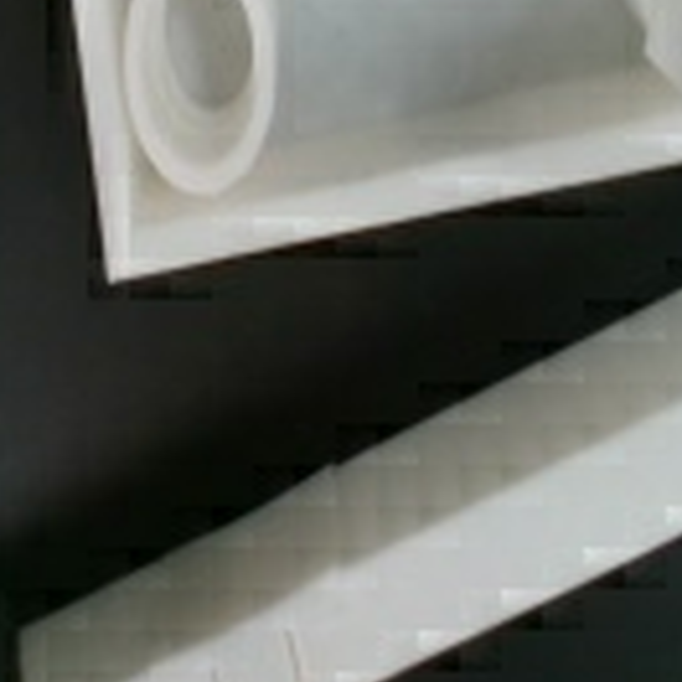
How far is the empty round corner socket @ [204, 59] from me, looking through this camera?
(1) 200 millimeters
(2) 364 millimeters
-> (1) 200 millimeters
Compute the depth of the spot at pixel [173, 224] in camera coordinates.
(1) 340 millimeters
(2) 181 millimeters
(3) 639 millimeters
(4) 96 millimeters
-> (2) 181 millimeters
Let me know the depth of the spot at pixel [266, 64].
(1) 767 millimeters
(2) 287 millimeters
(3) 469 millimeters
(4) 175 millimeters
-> (4) 175 millimeters
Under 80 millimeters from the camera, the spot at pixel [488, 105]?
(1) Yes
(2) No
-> (2) No
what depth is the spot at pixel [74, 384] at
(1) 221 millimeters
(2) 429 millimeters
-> (1) 221 millimeters
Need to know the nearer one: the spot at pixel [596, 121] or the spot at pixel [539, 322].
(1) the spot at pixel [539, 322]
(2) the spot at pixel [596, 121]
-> (2) the spot at pixel [596, 121]
